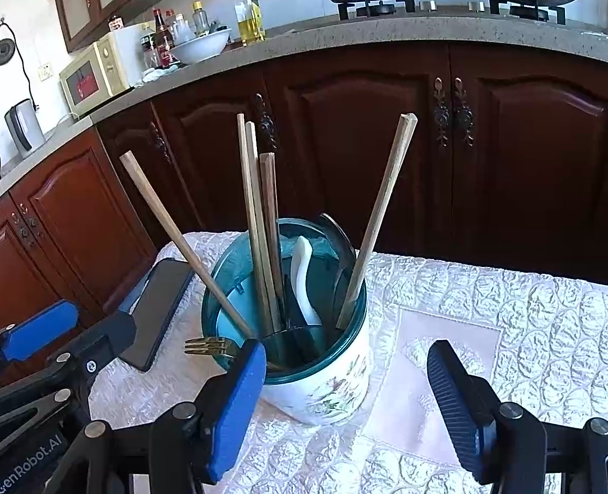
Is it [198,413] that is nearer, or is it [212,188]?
[198,413]

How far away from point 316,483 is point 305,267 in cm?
18.1

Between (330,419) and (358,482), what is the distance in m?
0.062

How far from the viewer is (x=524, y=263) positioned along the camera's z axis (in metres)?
0.678

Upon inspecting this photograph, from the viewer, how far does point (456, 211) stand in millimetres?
683

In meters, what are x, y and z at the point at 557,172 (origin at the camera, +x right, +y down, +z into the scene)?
(0.514, -0.166, 0.506)

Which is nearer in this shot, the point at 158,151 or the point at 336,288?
the point at 336,288

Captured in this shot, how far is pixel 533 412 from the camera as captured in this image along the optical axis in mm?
200

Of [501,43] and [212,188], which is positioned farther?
[212,188]

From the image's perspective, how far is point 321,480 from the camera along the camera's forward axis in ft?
0.706

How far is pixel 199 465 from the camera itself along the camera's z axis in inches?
2.39

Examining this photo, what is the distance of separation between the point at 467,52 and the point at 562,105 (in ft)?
0.688

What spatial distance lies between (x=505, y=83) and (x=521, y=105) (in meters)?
0.054

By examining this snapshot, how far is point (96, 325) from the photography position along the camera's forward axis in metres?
0.125

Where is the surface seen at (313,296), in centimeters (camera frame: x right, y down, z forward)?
(0.8, 4.0, 26.2)

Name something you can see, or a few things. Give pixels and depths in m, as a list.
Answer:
- gold fork (208, 343): 0.207 m
- black phone (156, 311): 0.398 m
- white spoon (299, 280): 0.204 m
- quilted white cloth (575, 365): 0.201 m

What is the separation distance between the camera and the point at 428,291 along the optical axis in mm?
291

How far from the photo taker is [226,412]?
3.09 inches
